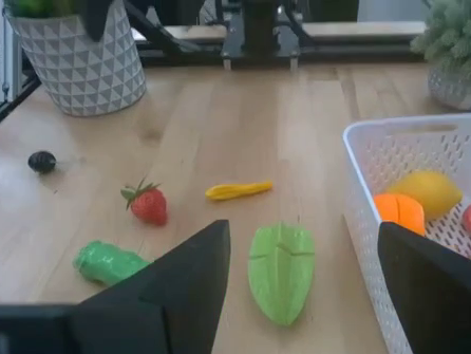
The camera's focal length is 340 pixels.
If only the left half of the picture were blacked out, would the lemon be mostly blacked out too? no
Does a rightward nudge carry the lemon away from the centre or toward the centre of the image? away from the centre
If the camera were centred on the light-green plastic wedge and should pan to centre the red toy strawberry at <147, 201>, which pan direction would be an error, right or left? right
A robot computes the horizontal offset from the light-green plastic wedge to the red toy strawberry at <147, 201> in image pixels, with x increasing rightward. Is that offset positive or negative? negative
